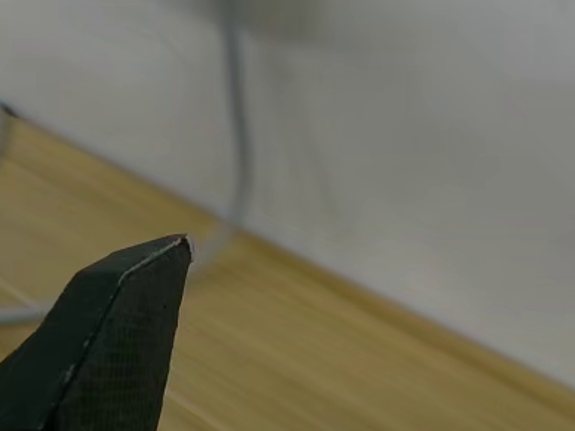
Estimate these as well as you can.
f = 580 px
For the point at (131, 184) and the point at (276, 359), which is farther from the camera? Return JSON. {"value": "point at (131, 184)"}
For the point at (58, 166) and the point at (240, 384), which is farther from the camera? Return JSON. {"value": "point at (58, 166)"}
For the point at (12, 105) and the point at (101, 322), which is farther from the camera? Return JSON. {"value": "point at (12, 105)"}
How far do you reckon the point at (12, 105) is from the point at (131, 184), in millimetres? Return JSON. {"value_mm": 124}
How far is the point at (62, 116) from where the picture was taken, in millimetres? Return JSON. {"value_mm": 385}
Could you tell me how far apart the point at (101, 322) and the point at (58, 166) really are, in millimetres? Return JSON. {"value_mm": 327}
